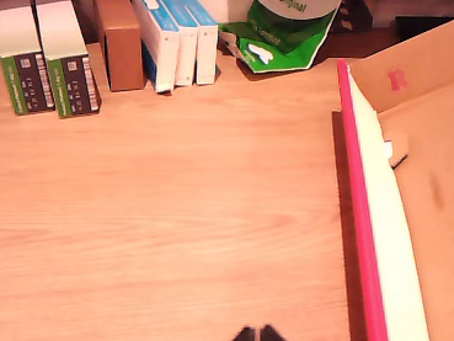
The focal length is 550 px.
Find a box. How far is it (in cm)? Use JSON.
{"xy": [73, 81], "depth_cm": 43.0}
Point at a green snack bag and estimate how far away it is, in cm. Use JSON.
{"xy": [281, 36], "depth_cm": 54.1}
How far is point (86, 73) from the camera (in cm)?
42.8
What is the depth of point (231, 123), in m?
0.442
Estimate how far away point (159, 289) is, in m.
0.301
